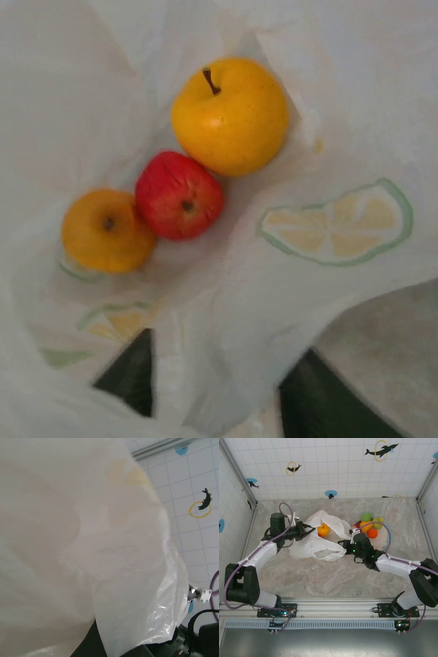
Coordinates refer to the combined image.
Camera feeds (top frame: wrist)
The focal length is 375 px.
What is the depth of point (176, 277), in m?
0.279
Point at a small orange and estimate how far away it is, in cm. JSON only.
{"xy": [104, 230], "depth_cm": 26.1}
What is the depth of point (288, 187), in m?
0.258
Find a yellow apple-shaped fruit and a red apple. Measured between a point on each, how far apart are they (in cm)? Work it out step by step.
Yellow apple-shaped fruit: at (230, 116), depth ≈ 23.7 cm
Red apple: at (179, 195), depth ≈ 25.3 cm
Difference in the image plane ≈ 6.0 cm
Depth difference = 25.3 - 23.7 = 1.6 cm
Straight-line distance = sqrt(difference in the image plane^2 + depth difference^2) = sqrt(6.0^2 + 1.6^2) = 6.2 cm
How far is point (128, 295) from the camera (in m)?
0.293
